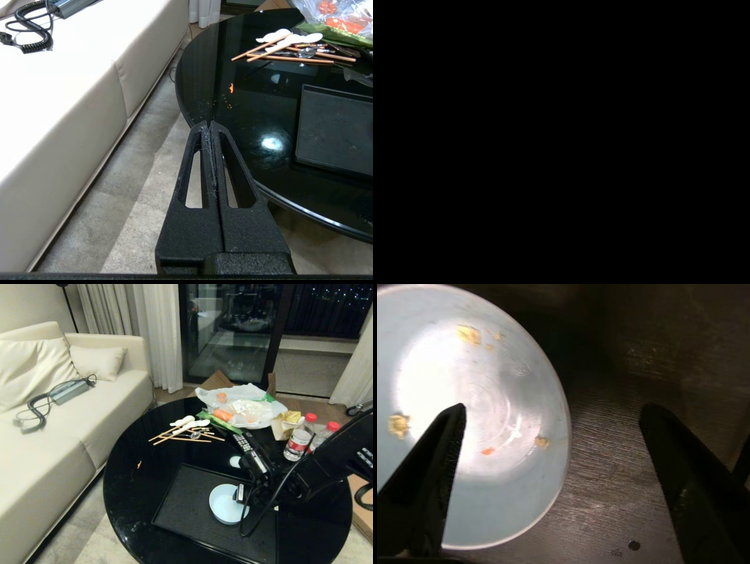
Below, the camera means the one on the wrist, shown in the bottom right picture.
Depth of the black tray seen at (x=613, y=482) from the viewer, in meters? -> 0.178 meters.
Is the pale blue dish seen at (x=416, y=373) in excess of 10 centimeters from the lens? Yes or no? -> Yes.
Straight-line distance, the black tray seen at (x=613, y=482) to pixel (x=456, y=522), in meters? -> 0.090 meters.
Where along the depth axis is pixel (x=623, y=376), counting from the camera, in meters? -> 0.160 meters.
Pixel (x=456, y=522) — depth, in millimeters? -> 150 millimeters.
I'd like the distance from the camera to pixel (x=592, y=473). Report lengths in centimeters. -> 17.8 centimeters.
